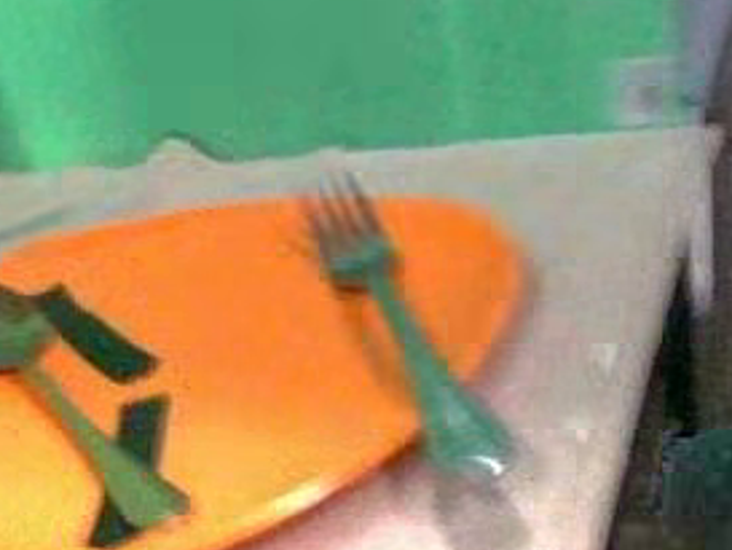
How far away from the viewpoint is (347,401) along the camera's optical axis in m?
0.321

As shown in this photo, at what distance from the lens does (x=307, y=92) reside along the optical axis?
49.9 cm

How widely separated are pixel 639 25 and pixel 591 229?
0.091 m

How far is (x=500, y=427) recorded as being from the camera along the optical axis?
28.9 centimetres

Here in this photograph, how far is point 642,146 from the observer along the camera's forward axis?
443 mm

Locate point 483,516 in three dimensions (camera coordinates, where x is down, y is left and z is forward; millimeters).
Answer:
(61, -29, 276)

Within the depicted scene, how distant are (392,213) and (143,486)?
6.14 inches

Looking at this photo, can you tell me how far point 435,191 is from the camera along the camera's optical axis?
0.451 metres

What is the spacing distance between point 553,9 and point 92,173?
245 millimetres

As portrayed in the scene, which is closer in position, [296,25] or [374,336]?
[374,336]

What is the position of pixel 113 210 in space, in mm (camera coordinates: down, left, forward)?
(-29, 117, 504)

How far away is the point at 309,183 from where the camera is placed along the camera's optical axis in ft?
1.592

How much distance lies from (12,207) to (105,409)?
9.03 inches

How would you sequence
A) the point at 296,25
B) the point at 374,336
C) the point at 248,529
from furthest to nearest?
the point at 296,25
the point at 374,336
the point at 248,529

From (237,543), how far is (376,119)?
0.255 meters

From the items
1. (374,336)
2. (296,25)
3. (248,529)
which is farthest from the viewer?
(296,25)

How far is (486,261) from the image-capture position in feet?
1.196

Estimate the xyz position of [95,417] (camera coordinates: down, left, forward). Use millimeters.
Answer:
(46, 87, 342)

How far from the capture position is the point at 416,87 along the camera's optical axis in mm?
481

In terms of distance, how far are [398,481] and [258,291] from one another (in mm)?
121

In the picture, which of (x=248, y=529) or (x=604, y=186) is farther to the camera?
(x=604, y=186)

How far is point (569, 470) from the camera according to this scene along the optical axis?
28.6 cm
